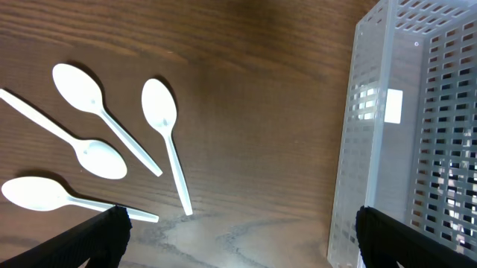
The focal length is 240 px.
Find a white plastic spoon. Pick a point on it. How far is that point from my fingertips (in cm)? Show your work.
Where the fingertips would meet: pixel (237, 220), depth ≈ 9.5 cm
White plastic spoon: pixel (78, 88), depth ≈ 28.0 cm
Ahead = object depth − fingertip depth = 28.0 − 9.5 = 18.5 cm
Right of the fingertips ≈ -18.8 cm
Down from the fingertips ≈ -8.7 cm
Distance = √(ahead² + right² + down²) = √(18.5² + (-18.8)² + (-8.7)²) = 27.8 cm
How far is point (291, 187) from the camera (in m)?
0.311
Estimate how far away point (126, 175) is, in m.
0.290
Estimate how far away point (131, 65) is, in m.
0.292
